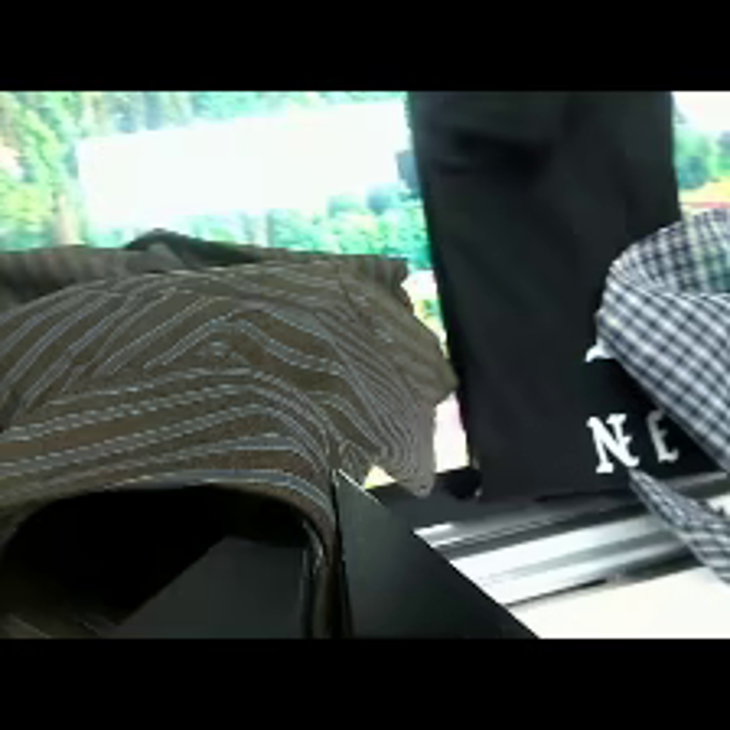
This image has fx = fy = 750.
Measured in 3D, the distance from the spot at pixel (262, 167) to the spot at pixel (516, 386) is 24.2 cm.
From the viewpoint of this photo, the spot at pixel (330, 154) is 54.1 cm away.
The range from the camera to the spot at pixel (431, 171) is 55.2 cm.
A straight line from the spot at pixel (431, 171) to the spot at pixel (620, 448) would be 24.8 cm long.
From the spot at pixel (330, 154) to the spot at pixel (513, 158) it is 14.0 cm.
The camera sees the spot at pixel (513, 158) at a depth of 56.4 cm.
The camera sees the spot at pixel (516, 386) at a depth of 54.8 cm.
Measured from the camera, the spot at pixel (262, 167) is 53.2 cm away.
